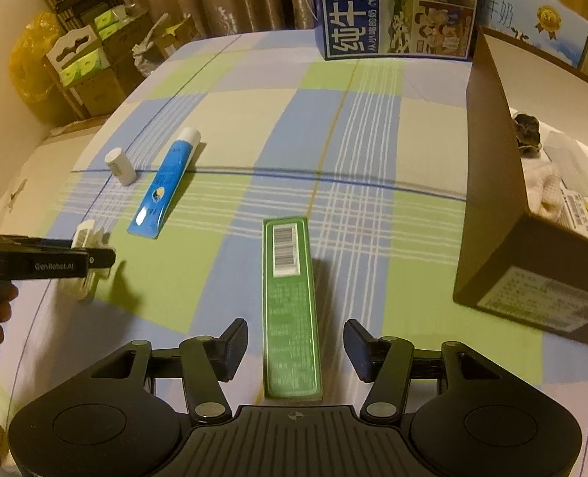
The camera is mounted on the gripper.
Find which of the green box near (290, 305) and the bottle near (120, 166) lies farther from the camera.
the bottle
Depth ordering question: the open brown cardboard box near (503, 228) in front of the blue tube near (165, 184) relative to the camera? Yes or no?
yes
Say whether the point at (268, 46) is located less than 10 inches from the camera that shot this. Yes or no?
no
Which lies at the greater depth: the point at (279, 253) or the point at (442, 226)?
the point at (442, 226)
